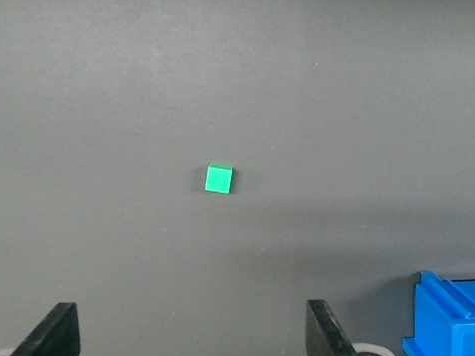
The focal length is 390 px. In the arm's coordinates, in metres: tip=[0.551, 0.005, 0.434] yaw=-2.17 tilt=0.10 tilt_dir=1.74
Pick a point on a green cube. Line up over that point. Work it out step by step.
Green cube: at (218, 174)
Going straight down, the gripper lands at: (230, 178)
Error right in the image ≈ -0.018 m
Error up in the image ≈ 0.006 m
Image right, in the arm's axes = (cos(yaw), sin(yaw)) = (cos(-2.17), sin(-2.17)) = (-0.564, -0.826)
Image up, in the arm's axes = (-sin(yaw), cos(yaw)) = (0.826, -0.564)
Move = error right * image right + error up * image up = -0.018 * (-0.564, -0.826) + 0.006 * (0.826, -0.564) = (0.015, 0.011) m
New position = tip + move = (0.551, 0.005) + (0.015, 0.011) = (0.566, 0.016) m
Distance to move = sqrt(0.015^2 + 0.011^2) = 0.019 m
Lined up before moving (within 0.02 m)? 0.019 < 0.02, so yes
